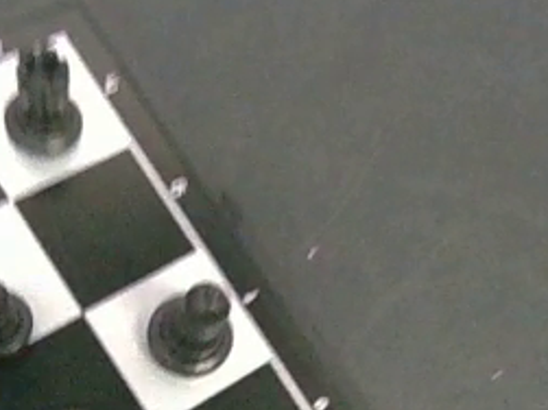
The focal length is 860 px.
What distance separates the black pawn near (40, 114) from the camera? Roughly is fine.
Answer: 0.19 metres
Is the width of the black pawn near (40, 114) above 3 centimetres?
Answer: No
